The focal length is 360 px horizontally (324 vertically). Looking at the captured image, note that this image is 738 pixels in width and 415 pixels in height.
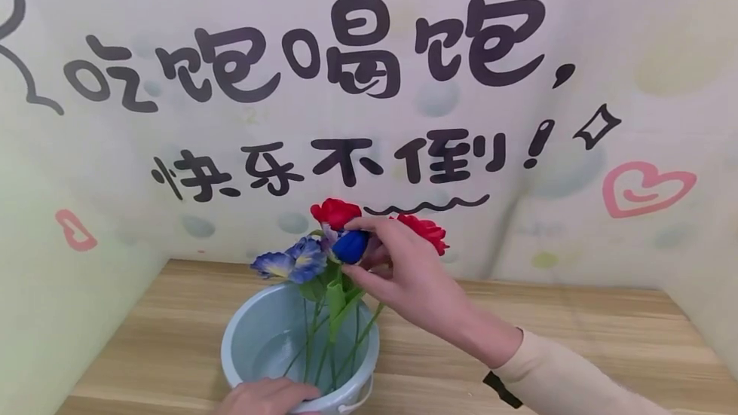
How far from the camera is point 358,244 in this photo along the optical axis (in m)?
0.388

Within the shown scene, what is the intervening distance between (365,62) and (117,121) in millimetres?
380

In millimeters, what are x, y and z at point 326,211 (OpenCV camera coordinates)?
(-65, 7, 544)

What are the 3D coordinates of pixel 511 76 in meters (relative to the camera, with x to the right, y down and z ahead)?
(0.173, -0.177, 0.447)

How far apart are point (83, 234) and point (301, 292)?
348 millimetres

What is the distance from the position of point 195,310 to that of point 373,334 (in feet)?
1.207

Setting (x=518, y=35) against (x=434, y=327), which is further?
(x=518, y=35)

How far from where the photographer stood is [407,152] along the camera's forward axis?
0.534 meters

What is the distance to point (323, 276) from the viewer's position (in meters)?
0.503

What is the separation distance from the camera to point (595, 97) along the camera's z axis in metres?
0.495

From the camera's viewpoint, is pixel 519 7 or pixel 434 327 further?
pixel 519 7

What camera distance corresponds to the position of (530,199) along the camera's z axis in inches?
24.42

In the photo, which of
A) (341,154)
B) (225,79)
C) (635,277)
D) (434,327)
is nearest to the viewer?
(434,327)

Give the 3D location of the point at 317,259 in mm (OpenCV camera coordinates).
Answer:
(-71, 79, 493)

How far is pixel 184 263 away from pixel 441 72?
673 millimetres

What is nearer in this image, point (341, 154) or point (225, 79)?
point (225, 79)

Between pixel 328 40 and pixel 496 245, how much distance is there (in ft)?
1.587

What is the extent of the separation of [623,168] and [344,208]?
1.413ft

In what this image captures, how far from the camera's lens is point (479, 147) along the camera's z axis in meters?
0.519

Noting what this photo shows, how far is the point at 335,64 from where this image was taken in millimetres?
453

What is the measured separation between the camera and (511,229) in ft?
2.169

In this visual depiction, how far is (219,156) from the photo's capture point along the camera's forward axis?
0.536 m

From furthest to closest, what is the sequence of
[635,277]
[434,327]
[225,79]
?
1. [635,277]
2. [225,79]
3. [434,327]
